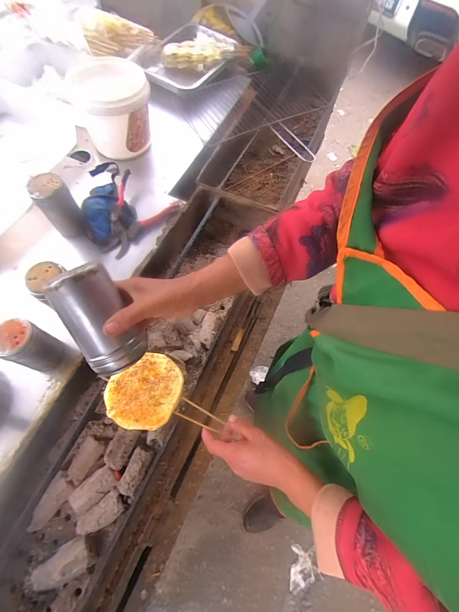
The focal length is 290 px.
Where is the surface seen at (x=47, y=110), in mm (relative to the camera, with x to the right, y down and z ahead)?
(-451, -483, 716)

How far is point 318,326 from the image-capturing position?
357 millimetres

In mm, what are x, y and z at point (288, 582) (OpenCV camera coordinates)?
(203, 956, 999)

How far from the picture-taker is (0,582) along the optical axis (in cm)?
45.2

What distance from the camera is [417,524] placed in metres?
0.208

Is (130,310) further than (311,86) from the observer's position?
No

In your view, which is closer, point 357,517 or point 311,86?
point 357,517

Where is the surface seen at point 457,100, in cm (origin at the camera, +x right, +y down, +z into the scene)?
(13.0, -11.7, 16.5)

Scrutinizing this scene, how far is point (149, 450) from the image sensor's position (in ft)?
1.666

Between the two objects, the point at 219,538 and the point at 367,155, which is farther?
the point at 219,538

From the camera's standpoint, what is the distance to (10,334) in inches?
16.56

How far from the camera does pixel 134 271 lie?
1.952 feet

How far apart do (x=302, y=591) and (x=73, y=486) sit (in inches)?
39.03

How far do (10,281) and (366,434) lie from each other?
0.672 m

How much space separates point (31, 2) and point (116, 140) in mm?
693

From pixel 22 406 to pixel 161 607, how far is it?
0.907 metres

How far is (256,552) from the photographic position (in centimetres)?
101.5

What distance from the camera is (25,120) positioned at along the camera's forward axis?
72.4 centimetres

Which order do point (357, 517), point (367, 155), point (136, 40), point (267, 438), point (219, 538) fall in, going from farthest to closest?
point (219, 538) > point (136, 40) > point (267, 438) > point (357, 517) > point (367, 155)

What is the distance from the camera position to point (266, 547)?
3.368ft

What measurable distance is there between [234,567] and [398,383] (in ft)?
3.793

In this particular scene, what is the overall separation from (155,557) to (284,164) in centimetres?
99.5

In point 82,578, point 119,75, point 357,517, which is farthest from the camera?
point 119,75
